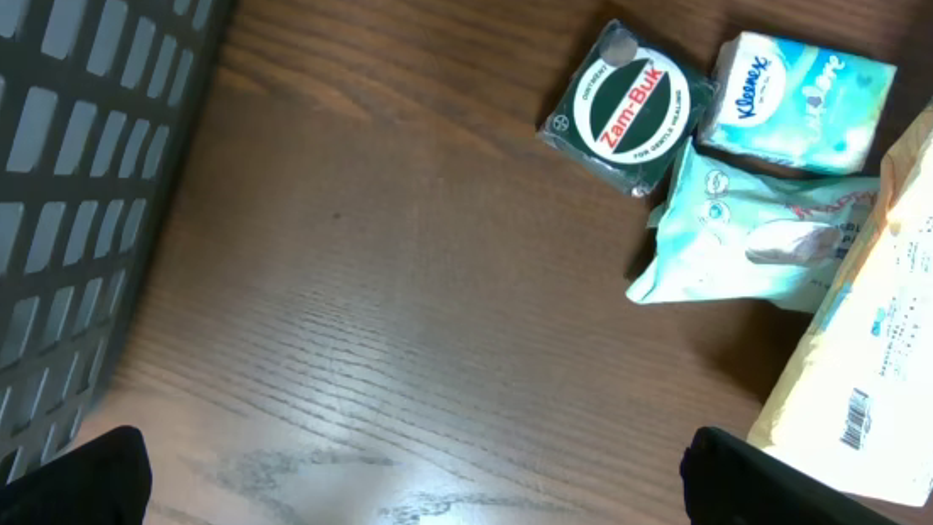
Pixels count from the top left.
Query: What's the z-distance of the Kleenex pack at pixel (800,104) from the camera?
Result: Its depth is about 25.8 centimeters.
Query: How far are you from the green-and-white tissue pack at pixel (757,232)? Measure from the fingertips.
Result: 23.9 centimeters in a straight line.
Query: Estimate how far the Kleenex pack at pixel (800,104) sits to the left or right of the gripper tips.
Result: Around 18.4 centimeters to the right.
Query: For the gripper to line up with the Kleenex pack at pixel (800,104), what vertical move in the gripper frame is needed?
Result: Shift 2.8 centimeters up to line up.
